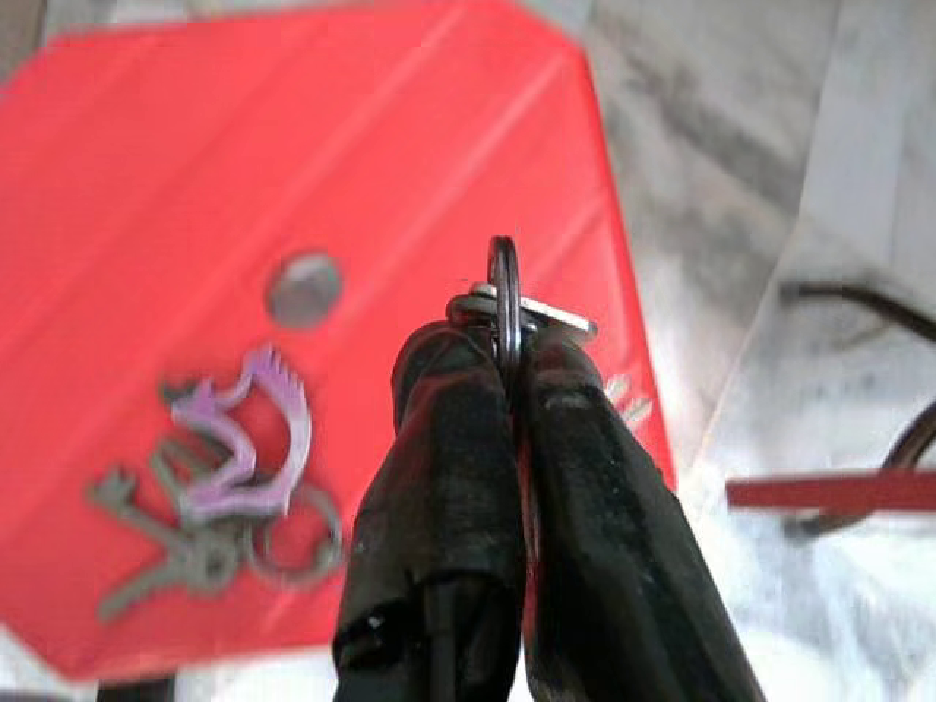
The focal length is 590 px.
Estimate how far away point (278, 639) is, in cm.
20.0
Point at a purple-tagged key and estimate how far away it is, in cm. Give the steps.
Pixel: (220, 496)
Edge pixels: (238, 382), (250, 516)
Size in the image = √((250 − 238)² + (516 − 382)²) = 135 px
Real size ≈ 4.9 cm
Distance from the camera = focal length × real size ÷ size in the image = 590 × 4.9 ÷ 135 = 21.4 cm
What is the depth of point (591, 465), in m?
0.061
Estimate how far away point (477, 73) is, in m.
0.251
